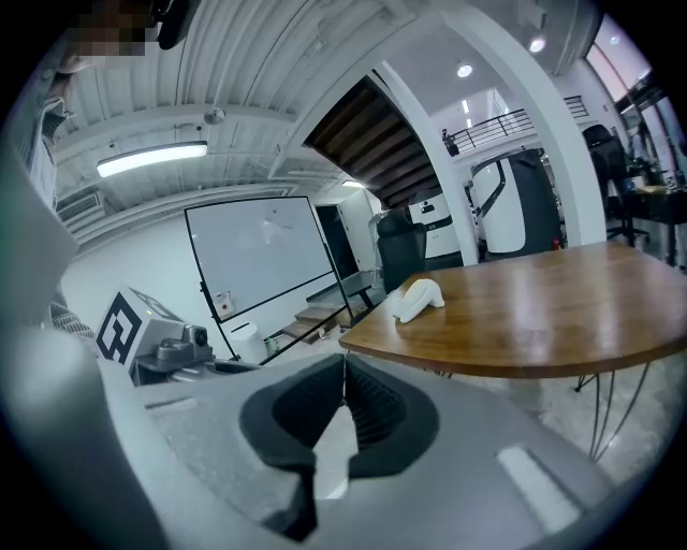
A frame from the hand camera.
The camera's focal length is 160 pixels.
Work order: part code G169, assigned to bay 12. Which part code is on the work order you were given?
G169
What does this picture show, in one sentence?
It shows a fisheye view past a gripper's jaws of a room with a wooden table, a whiteboard and some large white and black machines.
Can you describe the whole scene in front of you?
I see a bright indoor workspace through a wide fisheye view, with gripper jaws close to the camera at the bottom. A wooden table with a small white curved object on it stands to the right, and a whiteboard on a stand is to the left. Behind them are a dark office chair, large white and black machines, a staircase and a white ribbed ceiling.
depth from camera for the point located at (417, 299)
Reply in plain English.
0.42 metres or so.
